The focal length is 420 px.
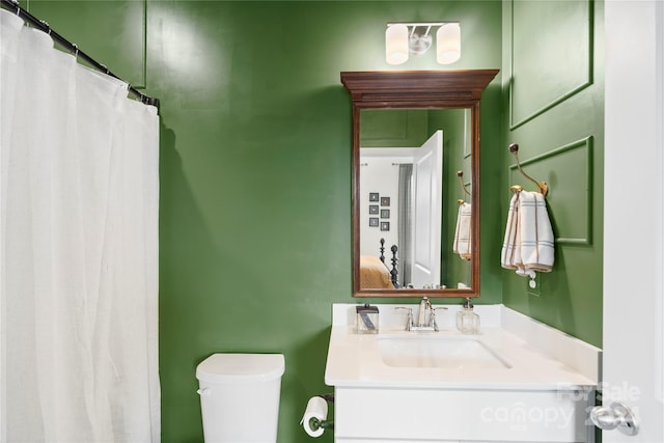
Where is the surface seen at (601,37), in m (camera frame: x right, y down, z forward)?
(0.79, -0.54, 1.22)

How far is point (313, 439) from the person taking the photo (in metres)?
1.97

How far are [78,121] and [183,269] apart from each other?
87 cm

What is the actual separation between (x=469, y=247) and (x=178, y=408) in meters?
1.60

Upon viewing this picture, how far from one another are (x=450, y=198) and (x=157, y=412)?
163 cm

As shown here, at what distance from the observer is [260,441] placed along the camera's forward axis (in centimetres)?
175

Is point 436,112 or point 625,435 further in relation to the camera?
point 436,112

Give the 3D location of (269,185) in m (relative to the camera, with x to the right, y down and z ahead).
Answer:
(-0.30, -0.17, 2.00)

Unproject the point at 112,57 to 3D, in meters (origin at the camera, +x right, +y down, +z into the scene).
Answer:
(-1.08, -0.80, 2.04)

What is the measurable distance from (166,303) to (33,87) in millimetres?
1173

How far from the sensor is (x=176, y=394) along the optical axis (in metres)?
2.04

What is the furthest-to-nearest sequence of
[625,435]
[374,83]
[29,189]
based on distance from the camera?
[374,83] → [29,189] → [625,435]

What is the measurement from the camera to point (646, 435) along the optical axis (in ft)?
2.29

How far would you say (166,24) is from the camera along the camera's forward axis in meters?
2.03

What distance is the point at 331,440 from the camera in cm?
195

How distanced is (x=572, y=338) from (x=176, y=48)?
208 centimetres

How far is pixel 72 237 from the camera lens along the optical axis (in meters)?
1.29

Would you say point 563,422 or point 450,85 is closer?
point 563,422

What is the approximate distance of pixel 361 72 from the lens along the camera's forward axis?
1857 millimetres

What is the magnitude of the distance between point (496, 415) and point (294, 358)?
1014 mm

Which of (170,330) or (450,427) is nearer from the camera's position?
(450,427)

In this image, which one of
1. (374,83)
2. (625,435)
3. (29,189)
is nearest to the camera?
(625,435)

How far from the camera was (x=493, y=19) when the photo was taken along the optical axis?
6.35 ft
